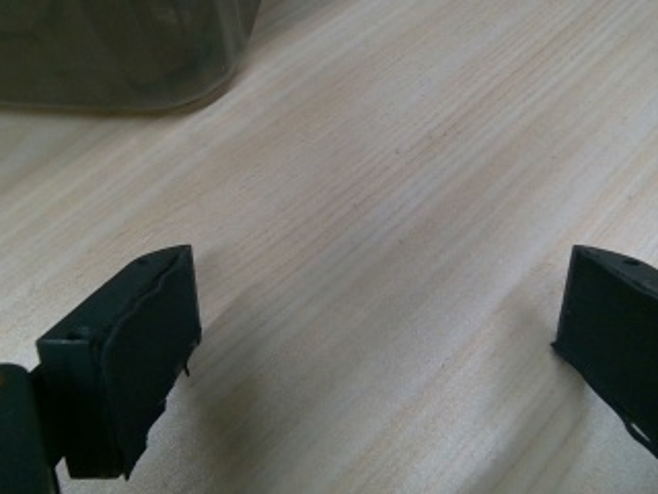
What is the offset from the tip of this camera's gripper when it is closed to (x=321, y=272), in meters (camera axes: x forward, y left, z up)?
(-0.002, 0.014, 0.001)

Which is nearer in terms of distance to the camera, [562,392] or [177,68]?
[562,392]

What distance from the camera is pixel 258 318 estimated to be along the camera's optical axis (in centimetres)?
10.6

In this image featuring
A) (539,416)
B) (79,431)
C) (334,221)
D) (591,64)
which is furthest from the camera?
(591,64)

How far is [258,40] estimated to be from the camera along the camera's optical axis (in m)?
0.150

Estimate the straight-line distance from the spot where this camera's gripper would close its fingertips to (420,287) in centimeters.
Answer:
1.1

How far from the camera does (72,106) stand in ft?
0.457

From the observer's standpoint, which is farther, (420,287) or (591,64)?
(591,64)

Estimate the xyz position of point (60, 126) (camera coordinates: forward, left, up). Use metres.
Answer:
(0.136, 0.081, 0.036)

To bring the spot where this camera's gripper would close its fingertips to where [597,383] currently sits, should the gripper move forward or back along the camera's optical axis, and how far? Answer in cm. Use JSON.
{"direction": "back", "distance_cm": 3.4}

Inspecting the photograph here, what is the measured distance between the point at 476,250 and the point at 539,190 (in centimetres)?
2.7

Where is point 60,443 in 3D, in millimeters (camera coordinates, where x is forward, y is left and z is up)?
(63, 38, -28)

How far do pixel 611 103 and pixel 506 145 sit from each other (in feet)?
0.124

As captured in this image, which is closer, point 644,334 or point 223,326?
point 644,334

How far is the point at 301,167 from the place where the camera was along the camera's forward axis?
12.6 centimetres

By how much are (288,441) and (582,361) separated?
61 millimetres

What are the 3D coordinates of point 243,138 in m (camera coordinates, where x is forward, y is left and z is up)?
(0.131, 0.025, 0.032)

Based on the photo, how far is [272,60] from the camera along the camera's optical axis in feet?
0.478

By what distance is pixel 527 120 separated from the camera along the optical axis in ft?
0.429

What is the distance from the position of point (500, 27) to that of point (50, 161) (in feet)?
0.489

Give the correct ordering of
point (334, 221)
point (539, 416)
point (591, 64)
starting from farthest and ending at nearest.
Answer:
1. point (591, 64)
2. point (334, 221)
3. point (539, 416)

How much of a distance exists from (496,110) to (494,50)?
2.7 centimetres

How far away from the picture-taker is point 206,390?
9.9 cm

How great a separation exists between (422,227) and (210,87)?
0.080 meters

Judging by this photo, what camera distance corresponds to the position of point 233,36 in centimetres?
14.1

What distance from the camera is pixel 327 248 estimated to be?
114mm

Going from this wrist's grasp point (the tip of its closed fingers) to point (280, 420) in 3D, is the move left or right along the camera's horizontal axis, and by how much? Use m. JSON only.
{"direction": "left", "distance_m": 0.023}
